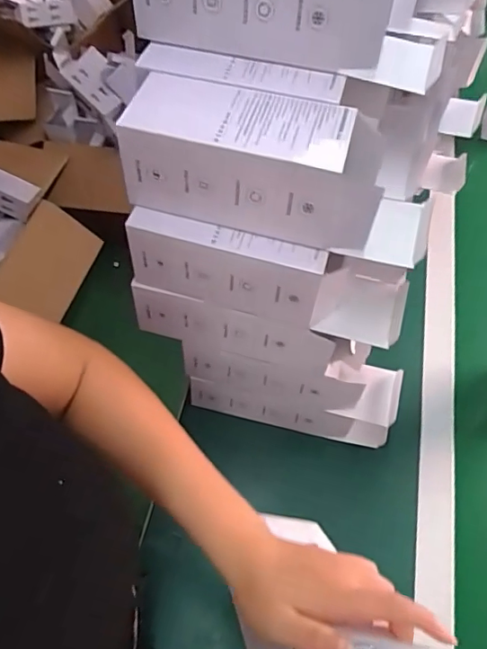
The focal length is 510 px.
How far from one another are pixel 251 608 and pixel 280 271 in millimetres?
238

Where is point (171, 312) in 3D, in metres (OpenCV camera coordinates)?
(-0.069, -0.011, 0.485)

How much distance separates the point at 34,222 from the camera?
4.551ft

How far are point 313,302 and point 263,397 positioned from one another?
181 millimetres

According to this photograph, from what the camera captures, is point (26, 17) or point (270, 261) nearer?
point (270, 261)

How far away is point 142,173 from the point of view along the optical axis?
1.291ft

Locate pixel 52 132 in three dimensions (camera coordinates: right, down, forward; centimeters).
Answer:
(-55.8, -55.7, 152.6)

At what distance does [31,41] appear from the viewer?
5.571 feet

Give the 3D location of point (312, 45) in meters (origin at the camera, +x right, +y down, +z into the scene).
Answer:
(0.051, -0.206, 0.393)

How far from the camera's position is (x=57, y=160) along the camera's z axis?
1.540 m

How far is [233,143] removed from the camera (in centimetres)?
35.8

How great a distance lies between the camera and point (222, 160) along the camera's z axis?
0.366 metres

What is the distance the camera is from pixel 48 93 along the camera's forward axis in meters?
1.501

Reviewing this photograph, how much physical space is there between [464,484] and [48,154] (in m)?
1.435

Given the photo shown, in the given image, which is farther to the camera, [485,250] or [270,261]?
[485,250]

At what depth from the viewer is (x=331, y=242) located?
0.395m

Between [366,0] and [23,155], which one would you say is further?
[23,155]

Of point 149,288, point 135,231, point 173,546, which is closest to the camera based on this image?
point 135,231

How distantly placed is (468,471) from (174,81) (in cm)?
53.9

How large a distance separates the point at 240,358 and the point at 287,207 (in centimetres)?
18.3

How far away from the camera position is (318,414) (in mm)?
570

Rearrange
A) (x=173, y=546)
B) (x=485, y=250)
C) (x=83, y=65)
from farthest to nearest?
(x=83, y=65) → (x=485, y=250) → (x=173, y=546)

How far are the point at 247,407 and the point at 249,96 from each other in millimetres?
336
